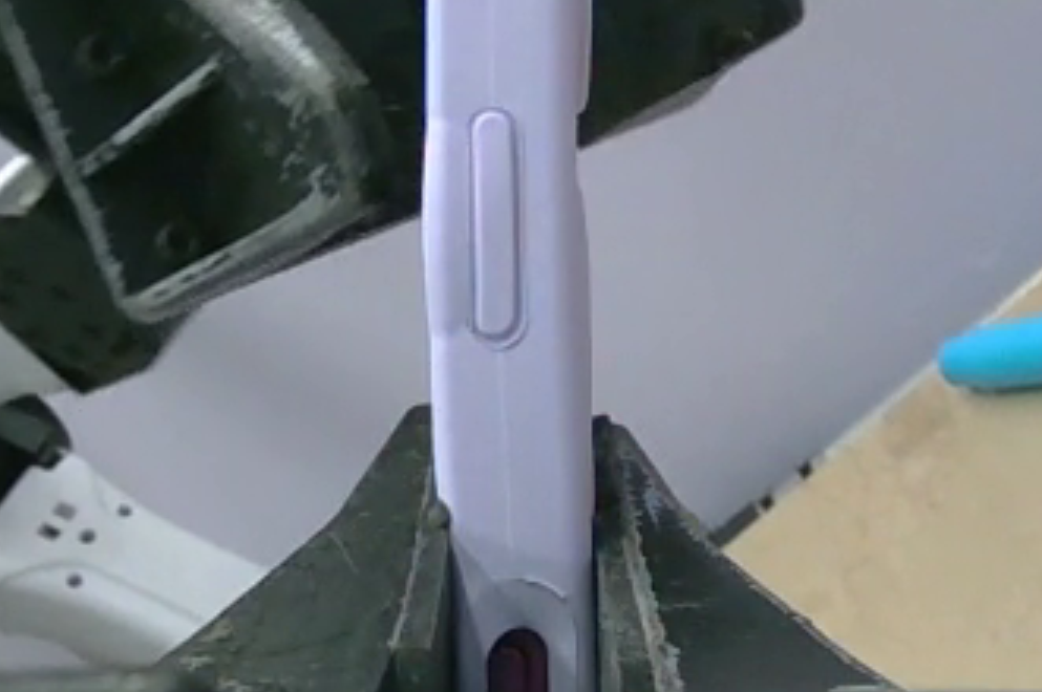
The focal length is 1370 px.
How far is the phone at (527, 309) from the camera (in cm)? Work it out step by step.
True size ~ 1.2 cm
Opposite edges: (430, 310), (587, 309)
Apparent size = sqrt((587 - 430)**2 + (310 - 309)**2) = 157 px
Depth = focal length * true size / apparent size = 1370 * 1.2 / 157 = 10.5 cm
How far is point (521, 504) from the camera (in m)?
0.10
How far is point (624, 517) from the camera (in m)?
0.11
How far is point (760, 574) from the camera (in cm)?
72.5
